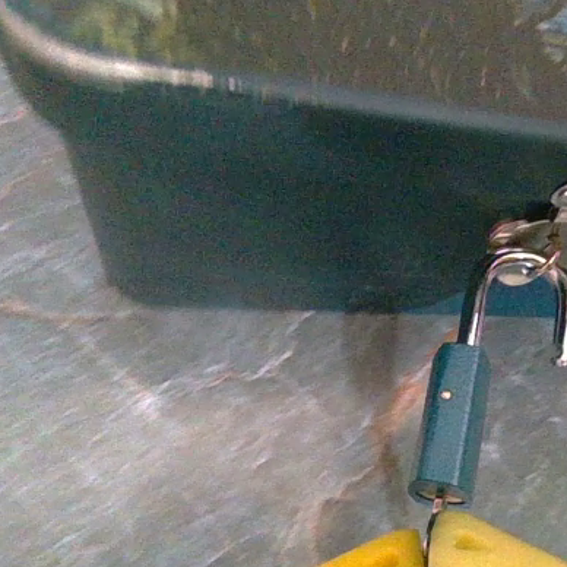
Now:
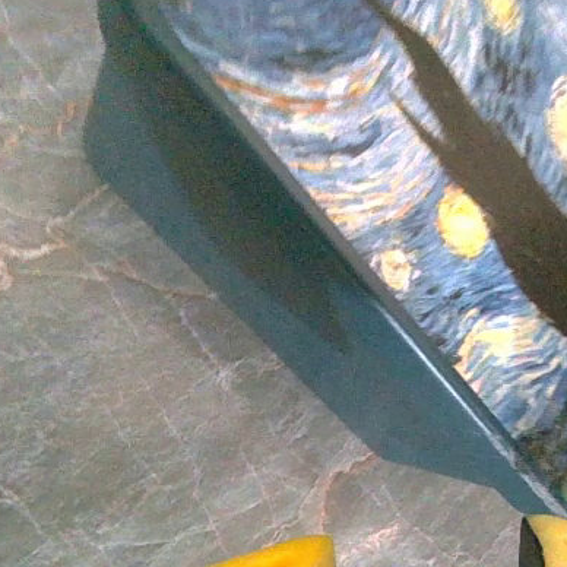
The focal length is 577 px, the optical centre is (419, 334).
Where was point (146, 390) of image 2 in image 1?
[49, 435]
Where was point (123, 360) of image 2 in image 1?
[16, 403]
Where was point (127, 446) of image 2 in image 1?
[31, 505]
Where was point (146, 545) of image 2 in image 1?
out of view
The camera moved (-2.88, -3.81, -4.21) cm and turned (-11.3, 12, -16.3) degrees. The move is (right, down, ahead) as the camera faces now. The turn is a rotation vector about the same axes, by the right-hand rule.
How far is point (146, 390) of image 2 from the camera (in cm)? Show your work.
In image 1: (49, 435)
Lens distortion: small
Without the rotation = (49, 435) rotated by (11.3, -12, 16.3) degrees = (-152, 182)
Parallax in x = -152 - 146 = -298 px
Pixels from centre = -152 - 419 = -571 px
Depth = (focal length × move right - pixels from centre × move ahead) / parallax = (577 × (-2.88) - (-571) × (-4.21)) / (-298) = (-1661.76 - 2403.91) / (-298) = -4065.67 / (-298) = 13.6 cm
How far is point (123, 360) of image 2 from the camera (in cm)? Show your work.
In image 1: (16, 403)
Lens distortion: small
Without the rotation = (16, 403) rotated by (11.3, -12, 16.3) degrees = (-193, 131)
Parallax in x = -193 - 123 = -316 px
Pixels from centre = -193 - 419 = -612 px
Depth = (focal length × move right - pixels from centre × move ahead) / parallax = (577 × (-2.88) - (-612) × (-4.21)) / (-316) = (-1661.76 - 2576.52) / (-316) = -4238.28 / (-316) = 13.4 cm
